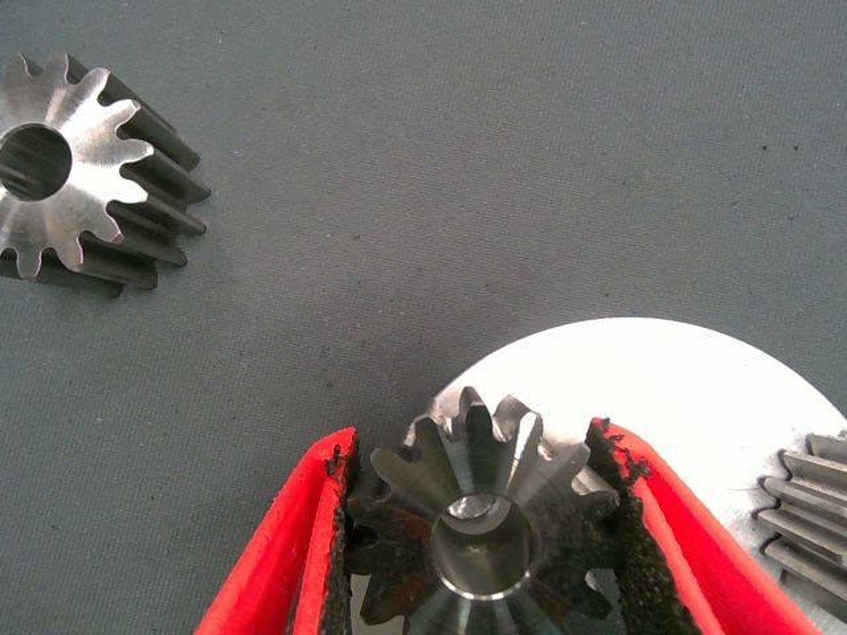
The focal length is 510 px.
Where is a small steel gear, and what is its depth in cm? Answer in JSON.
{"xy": [481, 539], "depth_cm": 7.8}
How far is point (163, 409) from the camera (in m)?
0.13
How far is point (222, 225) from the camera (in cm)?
13.4
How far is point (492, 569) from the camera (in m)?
0.07
